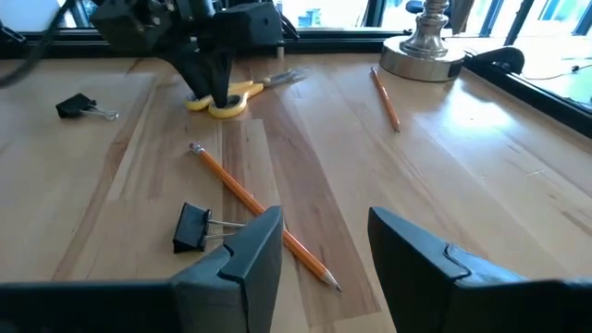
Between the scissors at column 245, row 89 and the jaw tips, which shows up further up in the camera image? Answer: The scissors at column 245, row 89
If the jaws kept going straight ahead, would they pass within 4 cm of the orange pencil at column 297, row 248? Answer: No
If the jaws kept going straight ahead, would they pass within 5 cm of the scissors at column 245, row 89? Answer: No
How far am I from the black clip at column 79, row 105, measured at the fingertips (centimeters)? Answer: Approx. 33.4 cm
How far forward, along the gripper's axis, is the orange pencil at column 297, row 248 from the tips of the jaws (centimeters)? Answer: Approx. 6.7 cm
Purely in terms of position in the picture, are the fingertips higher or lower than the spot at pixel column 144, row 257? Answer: Higher
